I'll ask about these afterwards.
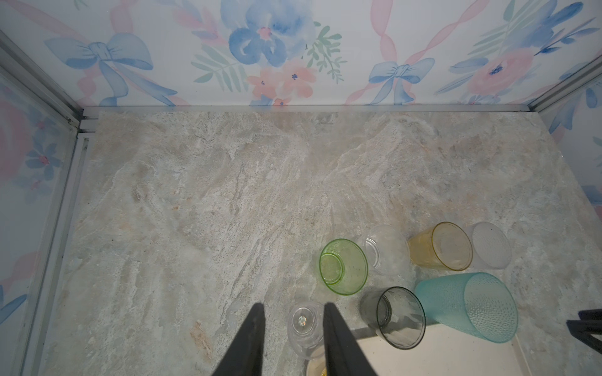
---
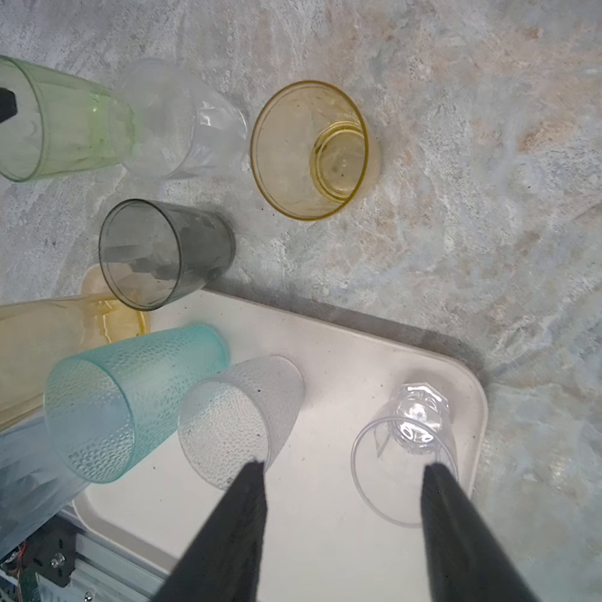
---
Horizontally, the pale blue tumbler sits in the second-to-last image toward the right.
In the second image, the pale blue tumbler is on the left.
